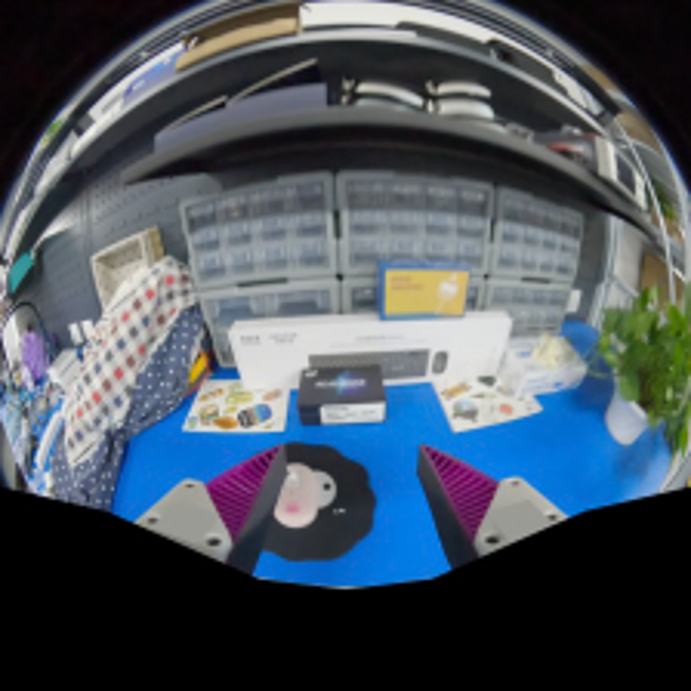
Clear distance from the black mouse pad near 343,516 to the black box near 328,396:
1.5 inches
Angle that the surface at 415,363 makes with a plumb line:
1°
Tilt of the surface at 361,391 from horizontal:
3°
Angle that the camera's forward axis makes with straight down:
57°
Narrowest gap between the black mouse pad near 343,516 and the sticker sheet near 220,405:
1.7 inches
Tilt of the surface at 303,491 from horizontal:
12°
